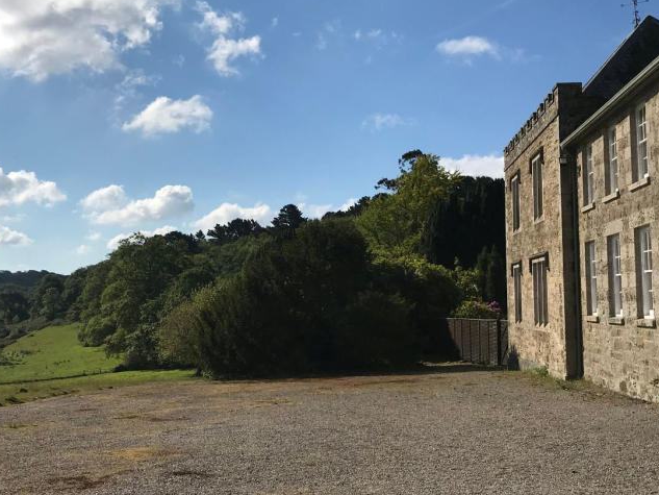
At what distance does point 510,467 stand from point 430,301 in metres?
27.7

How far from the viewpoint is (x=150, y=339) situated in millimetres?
49619

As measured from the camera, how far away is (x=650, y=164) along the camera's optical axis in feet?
51.3

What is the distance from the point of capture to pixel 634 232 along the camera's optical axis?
1644 cm

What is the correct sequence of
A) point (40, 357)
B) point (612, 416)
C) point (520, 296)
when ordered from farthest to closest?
point (40, 357), point (520, 296), point (612, 416)

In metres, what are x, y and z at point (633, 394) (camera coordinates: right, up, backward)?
(6.10, -2.95, -16.42)

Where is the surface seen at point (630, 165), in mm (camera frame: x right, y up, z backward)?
(6162, 1685, -16688)

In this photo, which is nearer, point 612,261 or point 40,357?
point 612,261

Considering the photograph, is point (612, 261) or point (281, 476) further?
point (612, 261)

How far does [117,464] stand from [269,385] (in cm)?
1564

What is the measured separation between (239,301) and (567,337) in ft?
44.6

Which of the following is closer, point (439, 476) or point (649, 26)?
point (439, 476)

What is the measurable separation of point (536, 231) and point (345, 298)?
409 inches

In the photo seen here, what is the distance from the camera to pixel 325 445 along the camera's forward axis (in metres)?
11.4

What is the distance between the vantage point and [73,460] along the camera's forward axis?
11.1 metres

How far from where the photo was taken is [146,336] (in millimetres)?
50456

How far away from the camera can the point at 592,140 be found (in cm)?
1933

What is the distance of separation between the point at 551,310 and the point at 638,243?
6.14 m

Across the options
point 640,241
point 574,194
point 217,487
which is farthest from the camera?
point 574,194

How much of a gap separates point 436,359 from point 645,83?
21683mm

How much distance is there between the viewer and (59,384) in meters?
34.3

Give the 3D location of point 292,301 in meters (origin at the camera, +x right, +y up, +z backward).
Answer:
(-1.46, -2.11, -31.64)

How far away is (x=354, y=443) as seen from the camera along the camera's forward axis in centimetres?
1159
